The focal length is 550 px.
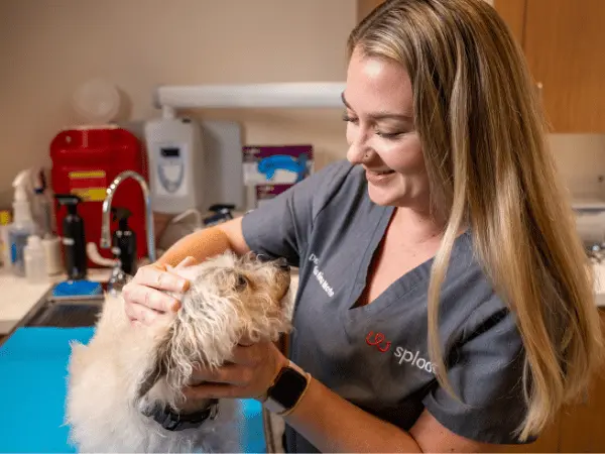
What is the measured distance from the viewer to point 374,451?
0.94m

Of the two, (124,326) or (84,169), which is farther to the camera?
(84,169)

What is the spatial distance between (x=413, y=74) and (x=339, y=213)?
0.41 m

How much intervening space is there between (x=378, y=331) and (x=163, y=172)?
4.46 ft

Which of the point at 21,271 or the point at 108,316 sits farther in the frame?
the point at 21,271

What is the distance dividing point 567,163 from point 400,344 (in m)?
1.75

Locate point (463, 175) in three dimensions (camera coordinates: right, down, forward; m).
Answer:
(0.25, -0.08, 0.87)

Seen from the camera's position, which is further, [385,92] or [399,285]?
[399,285]

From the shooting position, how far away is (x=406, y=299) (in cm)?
103

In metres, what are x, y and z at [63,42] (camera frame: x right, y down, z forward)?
(-0.93, -0.71, 2.14)

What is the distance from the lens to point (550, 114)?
1913 millimetres

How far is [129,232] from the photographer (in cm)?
194

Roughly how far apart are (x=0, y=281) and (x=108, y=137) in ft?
2.15

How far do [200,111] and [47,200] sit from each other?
713 mm

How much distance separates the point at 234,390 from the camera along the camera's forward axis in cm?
86

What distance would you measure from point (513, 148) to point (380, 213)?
332mm

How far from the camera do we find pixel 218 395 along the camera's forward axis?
2.84 feet

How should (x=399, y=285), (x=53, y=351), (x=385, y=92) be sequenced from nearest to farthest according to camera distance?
(x=385, y=92), (x=399, y=285), (x=53, y=351)

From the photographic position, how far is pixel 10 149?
2209mm

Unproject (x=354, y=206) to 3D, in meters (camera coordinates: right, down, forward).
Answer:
(0.11, -0.04, 1.19)

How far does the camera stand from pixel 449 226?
0.90 meters

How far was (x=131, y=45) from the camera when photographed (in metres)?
2.15

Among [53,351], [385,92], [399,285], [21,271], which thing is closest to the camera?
[385,92]
